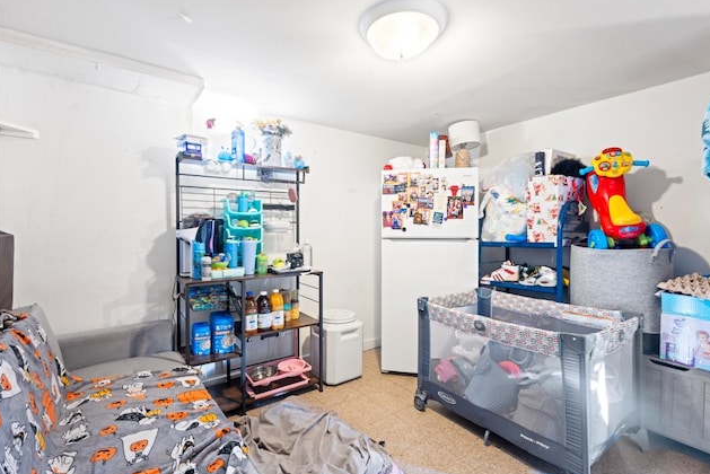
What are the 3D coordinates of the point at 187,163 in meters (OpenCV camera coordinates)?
(-1.16, -0.51, 2.38)

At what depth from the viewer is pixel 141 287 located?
2298 millimetres

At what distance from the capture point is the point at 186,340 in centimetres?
207

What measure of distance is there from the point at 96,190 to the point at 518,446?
2.82 meters

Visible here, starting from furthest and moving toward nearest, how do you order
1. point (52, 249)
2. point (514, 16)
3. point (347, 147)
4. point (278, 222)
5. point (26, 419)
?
point (347, 147)
point (278, 222)
point (52, 249)
point (514, 16)
point (26, 419)

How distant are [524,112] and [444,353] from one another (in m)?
1.96

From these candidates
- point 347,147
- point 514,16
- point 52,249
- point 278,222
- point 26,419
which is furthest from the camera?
point 347,147

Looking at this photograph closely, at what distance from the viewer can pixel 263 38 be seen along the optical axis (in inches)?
66.1

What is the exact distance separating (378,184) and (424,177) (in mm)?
828

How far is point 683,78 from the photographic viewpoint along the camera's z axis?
6.84 ft

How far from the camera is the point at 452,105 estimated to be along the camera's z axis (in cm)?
255

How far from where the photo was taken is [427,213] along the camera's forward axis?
2.73 metres

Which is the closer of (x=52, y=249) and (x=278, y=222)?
(x=52, y=249)

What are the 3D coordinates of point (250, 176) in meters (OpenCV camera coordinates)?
(-0.83, -0.48, 2.69)

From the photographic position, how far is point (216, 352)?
2.23 m

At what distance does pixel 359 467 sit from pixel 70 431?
1177 mm

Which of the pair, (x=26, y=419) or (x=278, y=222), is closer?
(x=26, y=419)

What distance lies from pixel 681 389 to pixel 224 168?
298cm

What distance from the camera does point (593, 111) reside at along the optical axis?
2.49 m

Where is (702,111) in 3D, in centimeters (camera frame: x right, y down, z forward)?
(208, -75, 202)

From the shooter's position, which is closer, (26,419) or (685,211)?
(26,419)

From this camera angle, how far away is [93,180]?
211 centimetres

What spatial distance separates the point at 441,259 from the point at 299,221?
4.03 ft
